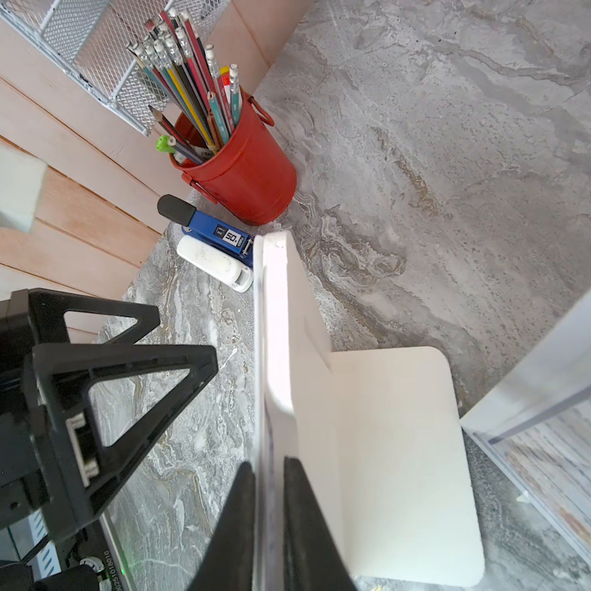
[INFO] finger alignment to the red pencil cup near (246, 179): 3.3 centimetres left, 3.3 centimetres up
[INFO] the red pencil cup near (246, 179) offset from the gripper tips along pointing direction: 28.7 centimetres
